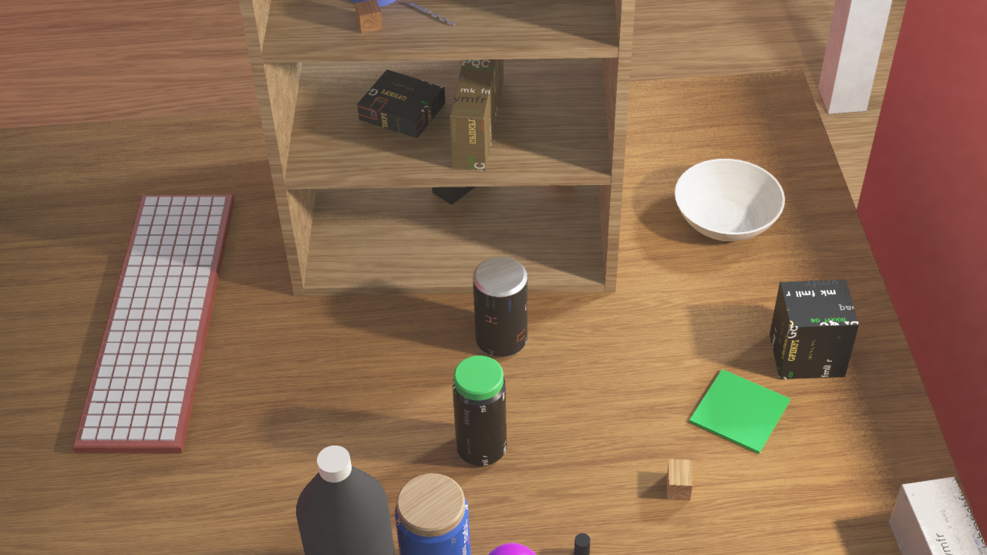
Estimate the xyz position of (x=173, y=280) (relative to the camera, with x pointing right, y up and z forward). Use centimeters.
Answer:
(-42.2, -0.4, 182.6)

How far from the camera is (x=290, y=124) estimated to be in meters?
1.72

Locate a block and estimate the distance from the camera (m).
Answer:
[679, 479], 1.581 m

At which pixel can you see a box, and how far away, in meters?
(813, 329), 1.646 meters

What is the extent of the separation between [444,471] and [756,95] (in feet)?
2.67

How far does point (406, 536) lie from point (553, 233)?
23.04 inches

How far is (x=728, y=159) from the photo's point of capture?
191.7 cm

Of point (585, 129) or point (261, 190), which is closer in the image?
point (585, 129)

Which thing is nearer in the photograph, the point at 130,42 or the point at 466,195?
the point at 466,195

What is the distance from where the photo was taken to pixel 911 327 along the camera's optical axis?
2.16 metres

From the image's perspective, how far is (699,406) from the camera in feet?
5.52

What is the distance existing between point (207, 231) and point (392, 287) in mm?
277

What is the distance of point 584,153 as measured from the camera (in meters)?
1.70

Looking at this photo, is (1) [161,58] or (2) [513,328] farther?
(1) [161,58]

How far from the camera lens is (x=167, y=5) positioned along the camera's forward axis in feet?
12.29

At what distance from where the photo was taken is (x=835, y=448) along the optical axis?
164.3cm

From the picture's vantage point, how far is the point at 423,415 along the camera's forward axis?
168.8 centimetres

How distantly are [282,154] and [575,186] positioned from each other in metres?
0.46

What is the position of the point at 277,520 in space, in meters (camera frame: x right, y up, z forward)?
(-0.247, -0.279, 1.590)
